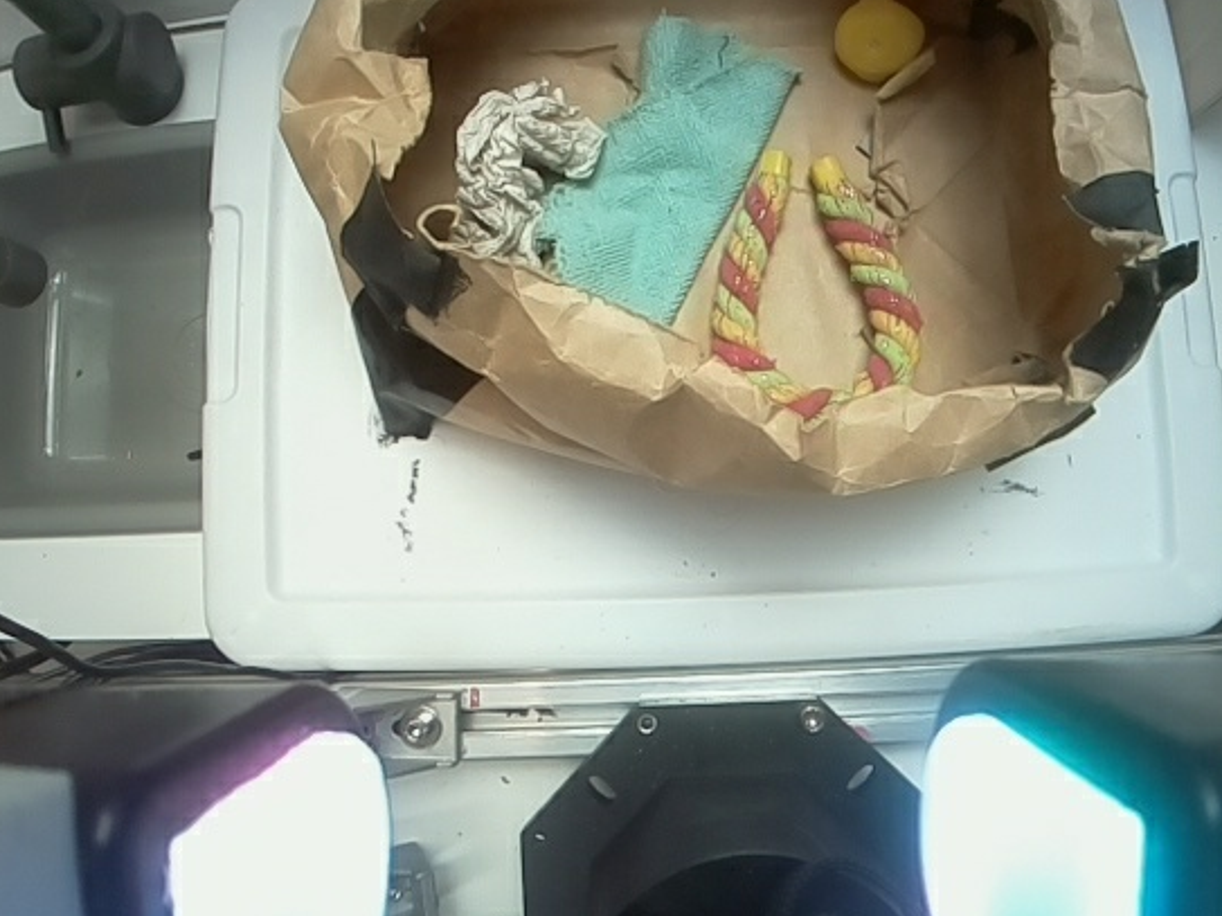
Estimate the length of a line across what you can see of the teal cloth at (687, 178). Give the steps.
Physical span ~ 5.8 cm
Endpoints: (605, 134), (734, 203)
Span in the image = sqrt((734 - 605)**2 + (203 - 134)**2) = 146 px
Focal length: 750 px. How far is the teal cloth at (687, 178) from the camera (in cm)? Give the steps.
Distance = focal length * physical span / span in the image = 750 * 5.8 / 146 = 29.8 cm
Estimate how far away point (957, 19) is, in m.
0.290
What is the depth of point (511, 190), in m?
0.262
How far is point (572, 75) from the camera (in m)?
0.306
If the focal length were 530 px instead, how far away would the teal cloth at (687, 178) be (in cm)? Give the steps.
Distance = focal length * physical span / span in the image = 530 * 5.8 / 146 = 21.1 cm
